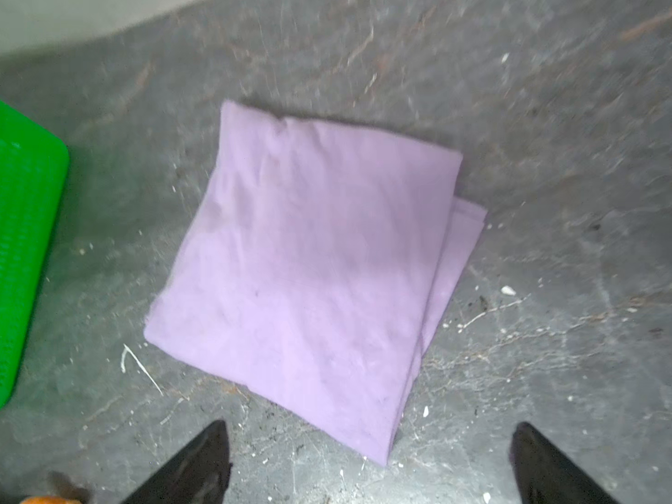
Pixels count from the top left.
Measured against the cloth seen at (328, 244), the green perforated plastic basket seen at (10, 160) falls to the left in the image.
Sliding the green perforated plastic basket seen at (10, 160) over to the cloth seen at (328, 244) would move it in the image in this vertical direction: down.
